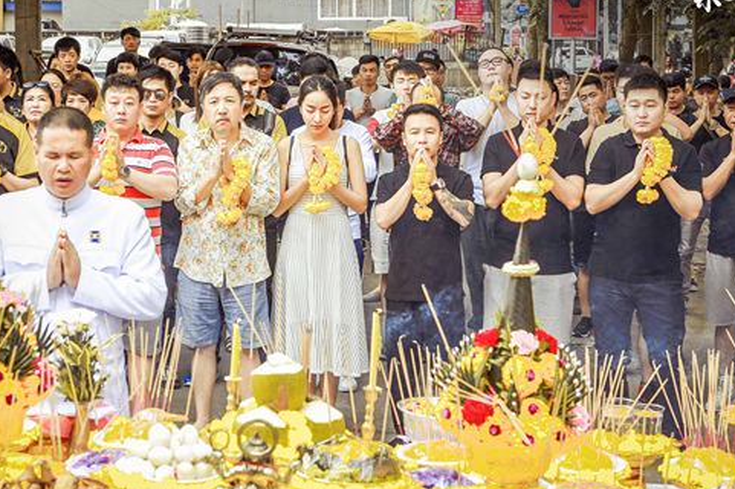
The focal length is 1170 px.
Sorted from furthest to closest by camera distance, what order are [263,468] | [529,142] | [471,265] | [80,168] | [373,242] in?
[373,242]
[471,265]
[529,142]
[80,168]
[263,468]

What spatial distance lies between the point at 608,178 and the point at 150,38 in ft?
54.0

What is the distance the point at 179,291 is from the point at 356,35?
80.8ft

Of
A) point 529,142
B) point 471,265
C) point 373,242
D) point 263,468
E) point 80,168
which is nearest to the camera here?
point 263,468

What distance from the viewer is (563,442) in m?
2.42

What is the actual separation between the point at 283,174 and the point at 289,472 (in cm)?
206

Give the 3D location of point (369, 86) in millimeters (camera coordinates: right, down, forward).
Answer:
(9, -1022, 7569)

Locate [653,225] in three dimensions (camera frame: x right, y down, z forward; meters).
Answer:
(1.01, -0.07, 4.25)

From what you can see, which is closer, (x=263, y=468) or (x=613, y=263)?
(x=263, y=468)

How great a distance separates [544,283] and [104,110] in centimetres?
176

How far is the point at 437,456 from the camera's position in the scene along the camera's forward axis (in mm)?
2739

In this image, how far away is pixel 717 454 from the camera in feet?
9.25

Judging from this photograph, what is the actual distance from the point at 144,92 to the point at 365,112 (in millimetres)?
2484

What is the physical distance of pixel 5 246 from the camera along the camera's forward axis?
3162 mm

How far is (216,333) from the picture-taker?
13.9 ft

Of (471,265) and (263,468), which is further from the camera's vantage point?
(471,265)

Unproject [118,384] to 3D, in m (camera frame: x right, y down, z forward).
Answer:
(-0.65, 0.37, 3.04)

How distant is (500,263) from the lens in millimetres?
4414

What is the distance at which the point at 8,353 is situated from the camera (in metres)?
2.54

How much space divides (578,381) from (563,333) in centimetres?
195

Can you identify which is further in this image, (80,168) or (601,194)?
(601,194)

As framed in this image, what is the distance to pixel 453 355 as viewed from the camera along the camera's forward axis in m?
2.52

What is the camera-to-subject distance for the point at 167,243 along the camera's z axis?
5.06 metres
